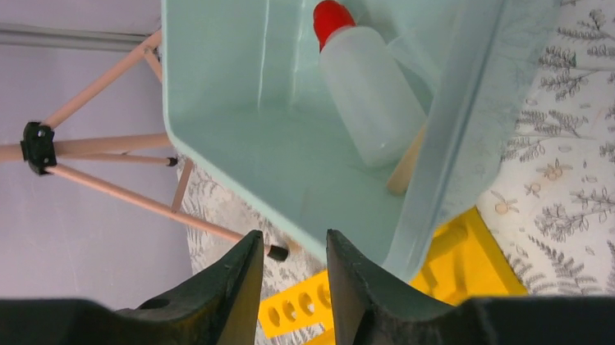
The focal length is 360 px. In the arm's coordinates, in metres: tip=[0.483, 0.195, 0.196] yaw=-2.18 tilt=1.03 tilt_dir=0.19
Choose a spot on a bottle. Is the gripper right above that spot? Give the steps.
Bottle: pixel (378, 107)
Where the gripper would land: (487, 178)
Gap right in the image ≈ -0.061 m
Gap up in the image ≈ 0.051 m
Image right, in the arm's axes = (cos(yaw), sin(yaw)) = (cos(-2.18), sin(-2.18)) = (-0.572, -0.820)
Image up, in the arm's axes = (-sin(yaw), cos(yaw)) = (0.820, -0.572)
Move = gap right × image right + gap up × image up = -0.061 × (-0.572, -0.820) + 0.051 × (0.820, -0.572) = (0.077, 0.021) m
New position = tip + move = (0.483, 0.195) + (0.077, 0.021) = (0.560, 0.216) m
Distance to move = √(0.077² + 0.021²) = 0.080 m
Lined up (within 0.02 m)? 0.080 ≥ 0.02, so no
